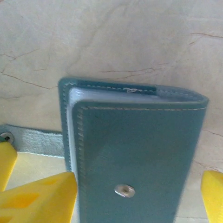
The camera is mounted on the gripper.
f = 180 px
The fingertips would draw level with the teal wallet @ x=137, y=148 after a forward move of 0.9 centimetres.
